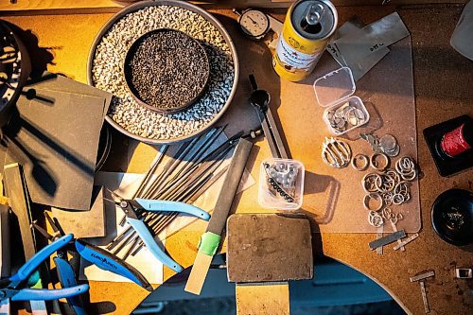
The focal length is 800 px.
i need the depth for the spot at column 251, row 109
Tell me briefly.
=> 1143 millimetres.
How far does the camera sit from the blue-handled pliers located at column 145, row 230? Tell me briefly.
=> 1107 millimetres.
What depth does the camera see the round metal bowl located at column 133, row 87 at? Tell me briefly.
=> The round metal bowl located at column 133, row 87 sits about 1088 millimetres away.
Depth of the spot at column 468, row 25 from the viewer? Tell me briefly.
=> I'd say 1155 millimetres.
